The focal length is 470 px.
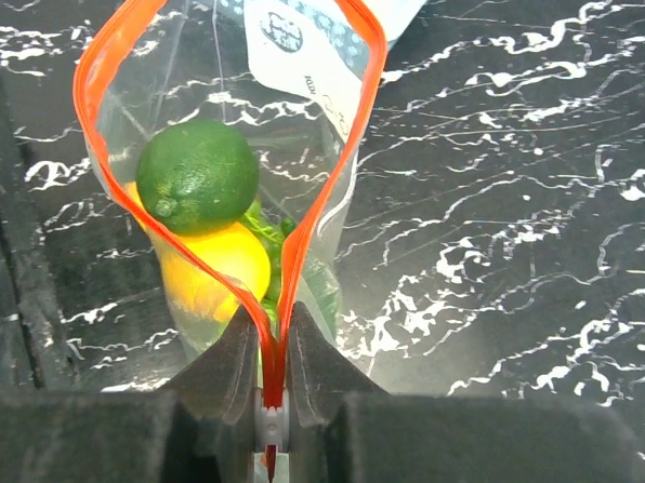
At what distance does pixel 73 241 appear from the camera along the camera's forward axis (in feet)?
1.24

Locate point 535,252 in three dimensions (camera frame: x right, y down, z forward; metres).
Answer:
(0.183, 0.010, 0.424)

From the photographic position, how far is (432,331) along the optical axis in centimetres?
39.4

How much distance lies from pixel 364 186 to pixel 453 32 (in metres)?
0.19

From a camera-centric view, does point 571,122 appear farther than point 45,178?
Yes

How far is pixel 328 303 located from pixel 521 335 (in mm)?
162

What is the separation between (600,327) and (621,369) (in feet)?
0.12

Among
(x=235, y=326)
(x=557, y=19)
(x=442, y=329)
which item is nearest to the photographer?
(x=235, y=326)

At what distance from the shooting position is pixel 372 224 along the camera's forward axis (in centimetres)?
41.3

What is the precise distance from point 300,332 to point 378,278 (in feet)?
0.95

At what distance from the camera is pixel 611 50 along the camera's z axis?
493 millimetres

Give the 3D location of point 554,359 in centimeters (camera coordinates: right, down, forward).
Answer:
(18.9, 9.7, 40.0)

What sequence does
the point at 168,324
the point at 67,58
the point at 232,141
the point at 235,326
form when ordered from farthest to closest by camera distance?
the point at 67,58, the point at 168,324, the point at 232,141, the point at 235,326

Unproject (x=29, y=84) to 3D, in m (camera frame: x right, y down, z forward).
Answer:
(-0.271, -0.145, 0.411)

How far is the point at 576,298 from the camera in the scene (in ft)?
1.37

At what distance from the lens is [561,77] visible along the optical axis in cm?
47.7

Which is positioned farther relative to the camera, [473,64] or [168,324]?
[473,64]

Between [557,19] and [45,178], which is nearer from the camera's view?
[45,178]

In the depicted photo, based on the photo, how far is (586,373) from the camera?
0.40 m

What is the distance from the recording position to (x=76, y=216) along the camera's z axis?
383 millimetres

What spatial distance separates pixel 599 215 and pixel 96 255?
1.447ft

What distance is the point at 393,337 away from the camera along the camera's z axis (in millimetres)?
389

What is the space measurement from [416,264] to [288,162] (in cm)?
14.0
